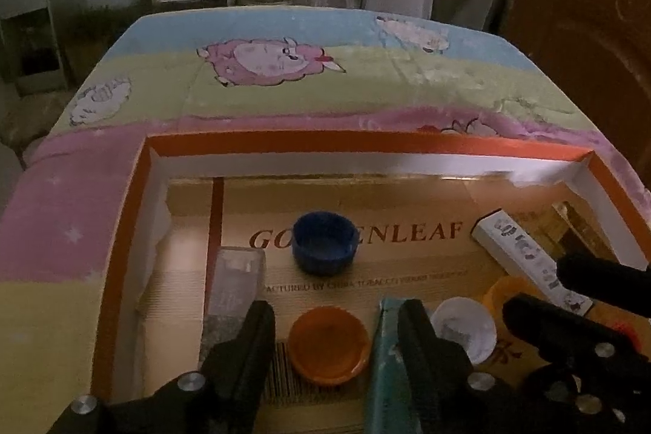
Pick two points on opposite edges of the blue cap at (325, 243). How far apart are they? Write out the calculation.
Actual span ≈ 3.1 cm
Endpoints: (325, 211), (325, 276)
Span in pixels = 276 − 211 = 65 px
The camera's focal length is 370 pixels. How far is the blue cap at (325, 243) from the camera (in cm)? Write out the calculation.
Depth = focal length × actual span / span in pixels = 370 × 3.1 / 65 = 17.6 cm
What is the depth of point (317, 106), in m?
0.266
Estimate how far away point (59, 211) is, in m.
0.166
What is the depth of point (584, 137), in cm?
31.8
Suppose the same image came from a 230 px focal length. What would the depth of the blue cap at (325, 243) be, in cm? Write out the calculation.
Depth = focal length × actual span / span in pixels = 230 × 3.1 / 65 = 11.0 cm
